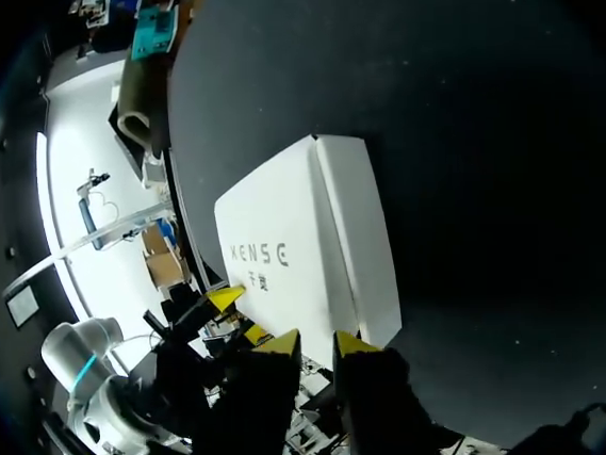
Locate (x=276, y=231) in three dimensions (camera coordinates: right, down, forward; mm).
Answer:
(-18, 3, 150)

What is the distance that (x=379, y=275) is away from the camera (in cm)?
13.0

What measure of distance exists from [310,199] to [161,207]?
1.45 meters

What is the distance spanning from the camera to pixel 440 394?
12.8 cm

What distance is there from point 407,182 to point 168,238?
68.61 inches

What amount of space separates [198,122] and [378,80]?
387mm

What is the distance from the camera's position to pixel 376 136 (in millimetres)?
125

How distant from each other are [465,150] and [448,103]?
0.03 m

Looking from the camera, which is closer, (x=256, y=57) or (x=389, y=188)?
(x=389, y=188)

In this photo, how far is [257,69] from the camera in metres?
0.19

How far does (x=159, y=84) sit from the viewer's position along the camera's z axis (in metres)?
1.32

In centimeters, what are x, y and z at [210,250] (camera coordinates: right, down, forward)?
(-24.8, 5.9, 55.9)

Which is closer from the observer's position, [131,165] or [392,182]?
[392,182]

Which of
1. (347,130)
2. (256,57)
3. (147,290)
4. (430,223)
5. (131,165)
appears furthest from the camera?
(147,290)

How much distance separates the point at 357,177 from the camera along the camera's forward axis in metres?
0.12

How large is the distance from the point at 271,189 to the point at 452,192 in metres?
0.11

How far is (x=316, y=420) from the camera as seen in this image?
1.02 m

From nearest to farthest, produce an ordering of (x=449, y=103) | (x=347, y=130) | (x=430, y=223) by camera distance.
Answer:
(x=449, y=103)
(x=430, y=223)
(x=347, y=130)

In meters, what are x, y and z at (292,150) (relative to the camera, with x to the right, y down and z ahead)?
(-0.006, -0.045, 0.124)

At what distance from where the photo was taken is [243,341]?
23.3 cm

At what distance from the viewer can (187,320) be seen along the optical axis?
199 millimetres

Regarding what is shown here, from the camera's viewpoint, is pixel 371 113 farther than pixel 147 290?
No

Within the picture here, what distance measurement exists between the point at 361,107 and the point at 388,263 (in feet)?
0.34
